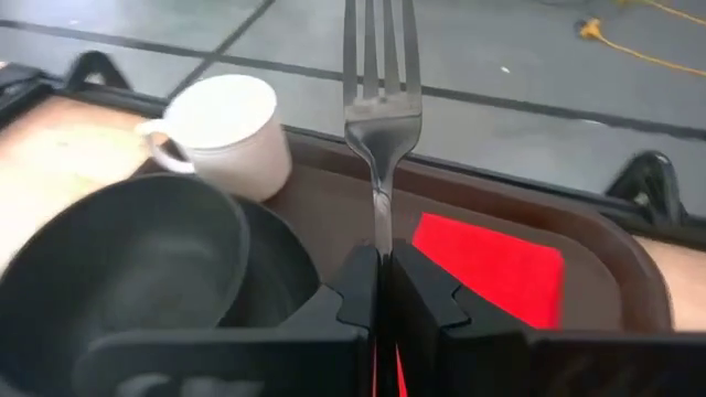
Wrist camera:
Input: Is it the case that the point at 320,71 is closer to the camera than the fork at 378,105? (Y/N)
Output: N.
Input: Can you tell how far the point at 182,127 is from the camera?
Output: 27.6 cm.
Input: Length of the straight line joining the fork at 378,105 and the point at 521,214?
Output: 23.8 cm.
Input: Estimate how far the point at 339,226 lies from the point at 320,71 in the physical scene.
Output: 180.2 cm.
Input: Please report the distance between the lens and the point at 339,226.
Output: 31.9 cm.
